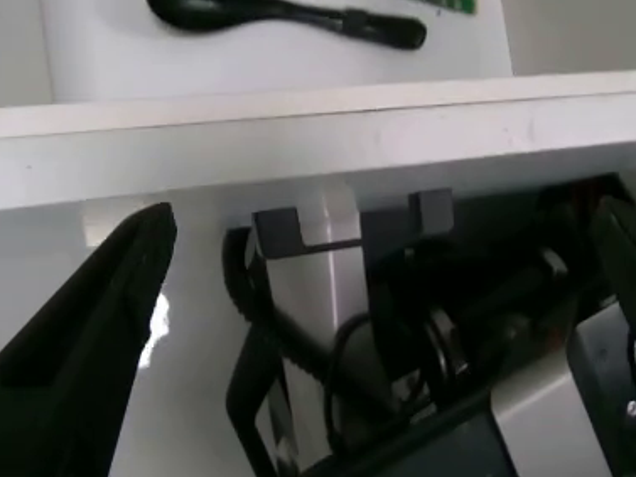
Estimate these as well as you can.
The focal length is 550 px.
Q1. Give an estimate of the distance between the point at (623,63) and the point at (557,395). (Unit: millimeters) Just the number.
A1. 182

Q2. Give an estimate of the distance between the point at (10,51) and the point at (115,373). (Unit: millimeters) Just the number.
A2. 196

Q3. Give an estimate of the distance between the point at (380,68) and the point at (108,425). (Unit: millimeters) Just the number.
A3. 307

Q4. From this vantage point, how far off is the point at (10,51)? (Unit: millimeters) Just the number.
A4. 240

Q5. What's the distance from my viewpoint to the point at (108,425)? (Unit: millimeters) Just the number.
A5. 96

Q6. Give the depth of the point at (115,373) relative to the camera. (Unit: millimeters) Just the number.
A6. 99

